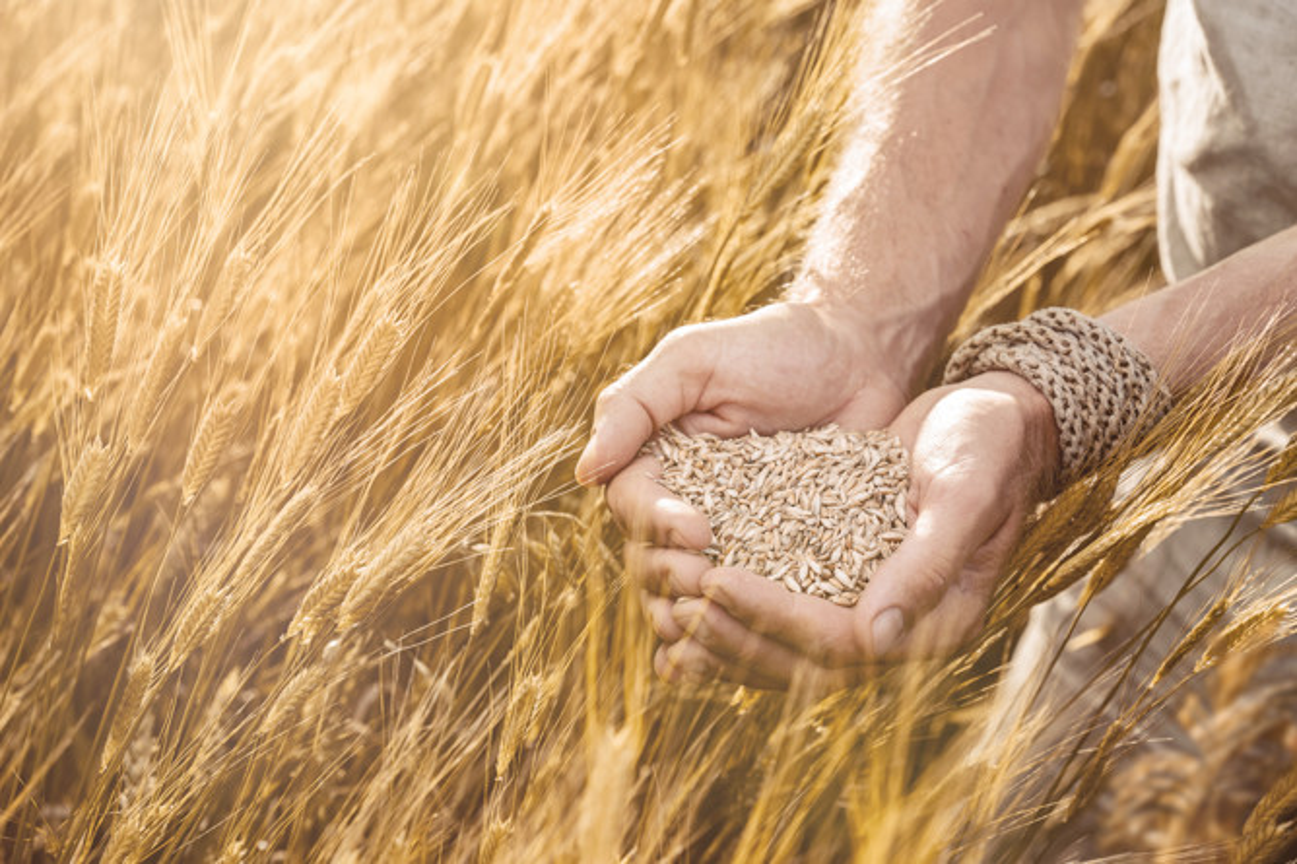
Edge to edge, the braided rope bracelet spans 5.7 cm.
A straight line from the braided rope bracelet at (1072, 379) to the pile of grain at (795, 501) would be 10.6 cm long.
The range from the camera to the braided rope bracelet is 47.4 cm.
